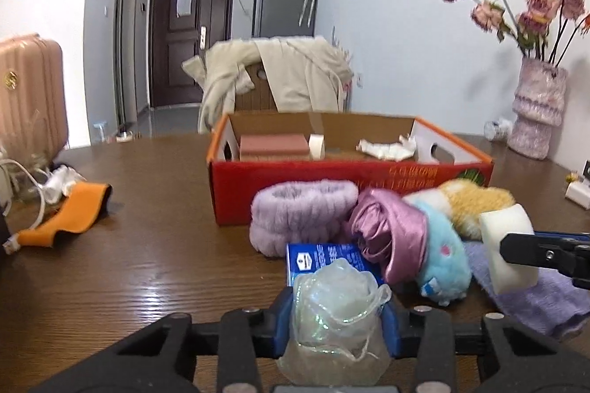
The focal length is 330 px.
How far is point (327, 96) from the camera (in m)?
1.089
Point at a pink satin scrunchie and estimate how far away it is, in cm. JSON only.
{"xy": [389, 229], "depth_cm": 21.7}
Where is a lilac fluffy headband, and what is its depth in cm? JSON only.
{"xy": [289, 213], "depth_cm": 26.3}
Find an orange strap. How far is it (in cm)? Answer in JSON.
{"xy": [82, 209], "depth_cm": 29.3}
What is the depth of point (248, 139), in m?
0.468
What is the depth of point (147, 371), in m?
0.058
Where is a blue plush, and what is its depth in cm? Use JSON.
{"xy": [444, 277], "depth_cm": 22.3}
